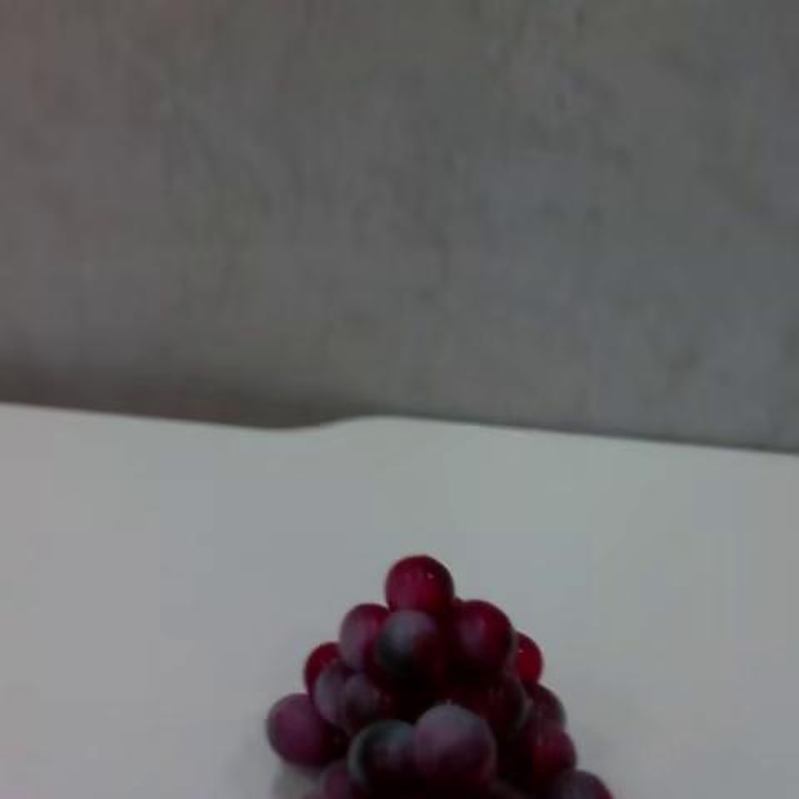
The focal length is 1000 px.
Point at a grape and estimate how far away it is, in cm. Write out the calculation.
Pixel: (453, 749)
Opposite edges: (413, 748), (495, 748)
Size in the image = 495 - 413 = 82 px
Actual size ≈ 1.7 cm
Depth = focal length × actual size / size in the image = 1000 × 1.7 / 82 = 20.7 cm
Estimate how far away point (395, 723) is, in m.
0.230
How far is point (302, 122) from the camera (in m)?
0.434
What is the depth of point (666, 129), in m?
0.404
